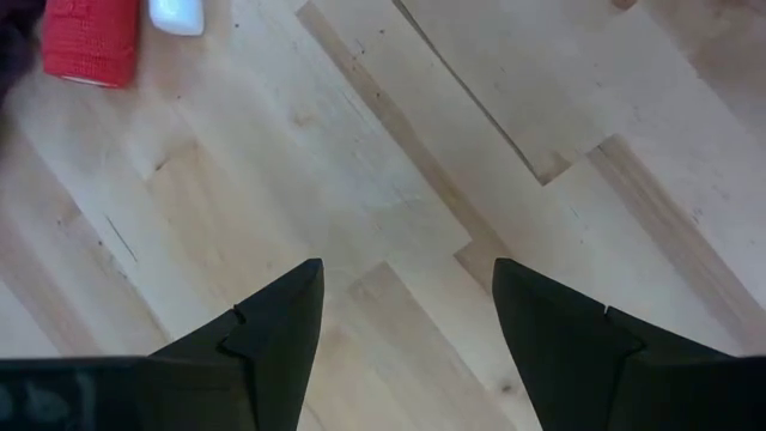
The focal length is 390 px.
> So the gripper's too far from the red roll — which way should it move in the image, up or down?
up
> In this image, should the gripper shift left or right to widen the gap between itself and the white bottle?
right
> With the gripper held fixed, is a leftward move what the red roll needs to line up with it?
no
